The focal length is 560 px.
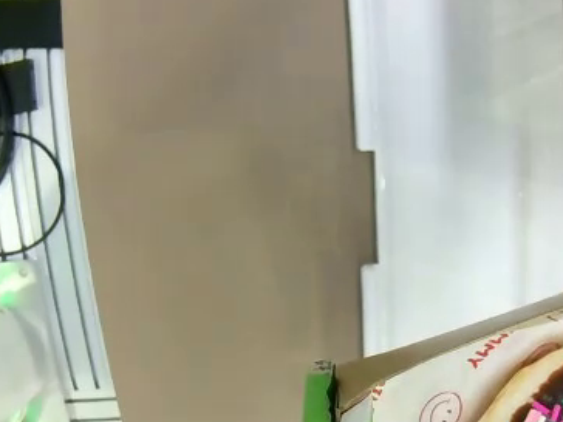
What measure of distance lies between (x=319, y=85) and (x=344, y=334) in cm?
22.7

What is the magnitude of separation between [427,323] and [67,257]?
41.3cm

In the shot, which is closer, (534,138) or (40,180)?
(534,138)

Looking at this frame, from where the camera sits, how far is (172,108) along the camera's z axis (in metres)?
0.47

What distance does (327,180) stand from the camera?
48.2 centimetres

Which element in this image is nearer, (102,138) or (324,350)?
(102,138)

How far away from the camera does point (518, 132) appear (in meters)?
0.48

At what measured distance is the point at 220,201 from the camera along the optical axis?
1.578 ft

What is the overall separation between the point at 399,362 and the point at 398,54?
36.5 centimetres

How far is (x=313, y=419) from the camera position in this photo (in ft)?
0.40

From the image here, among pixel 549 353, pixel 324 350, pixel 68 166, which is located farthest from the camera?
pixel 68 166

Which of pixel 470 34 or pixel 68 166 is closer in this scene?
pixel 470 34

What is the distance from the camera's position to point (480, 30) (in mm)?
459

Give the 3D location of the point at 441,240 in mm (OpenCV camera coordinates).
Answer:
(144, 25, 491)

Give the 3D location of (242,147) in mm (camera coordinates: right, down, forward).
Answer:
(-34, -54, 474)

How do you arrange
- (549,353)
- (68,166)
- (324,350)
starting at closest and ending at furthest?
(549,353)
(324,350)
(68,166)

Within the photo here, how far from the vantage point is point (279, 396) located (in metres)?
0.52

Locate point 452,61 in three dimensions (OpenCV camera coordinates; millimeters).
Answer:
(147, -133, 463)

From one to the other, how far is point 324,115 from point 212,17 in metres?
0.13

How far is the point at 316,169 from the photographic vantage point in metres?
0.48

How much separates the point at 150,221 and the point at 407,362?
0.37 metres

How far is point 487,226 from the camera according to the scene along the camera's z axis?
1.611 ft

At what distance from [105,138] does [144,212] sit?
73mm
